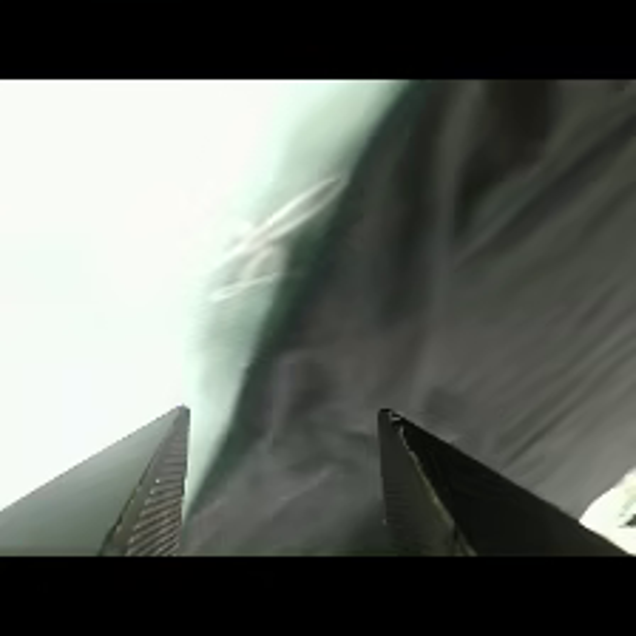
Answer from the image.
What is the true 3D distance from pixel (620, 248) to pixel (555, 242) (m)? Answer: 0.056
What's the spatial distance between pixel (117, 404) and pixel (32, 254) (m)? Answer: 0.060
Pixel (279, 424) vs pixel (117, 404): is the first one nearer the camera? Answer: No.
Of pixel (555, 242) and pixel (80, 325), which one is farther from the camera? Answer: pixel (555, 242)
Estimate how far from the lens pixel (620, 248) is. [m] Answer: 0.305
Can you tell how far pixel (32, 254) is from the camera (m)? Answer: 0.146
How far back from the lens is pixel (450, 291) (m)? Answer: 0.250
